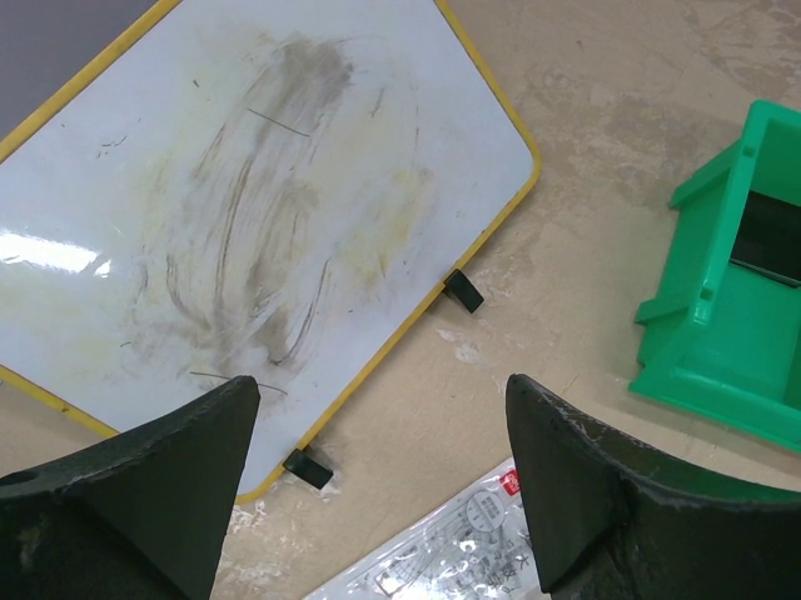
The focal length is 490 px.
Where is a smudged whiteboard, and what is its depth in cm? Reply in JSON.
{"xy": [268, 181], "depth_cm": 25.6}
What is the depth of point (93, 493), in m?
0.068
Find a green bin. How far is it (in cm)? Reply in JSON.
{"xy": [719, 356], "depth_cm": 33.2}
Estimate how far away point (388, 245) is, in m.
0.295
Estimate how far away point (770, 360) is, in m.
0.332
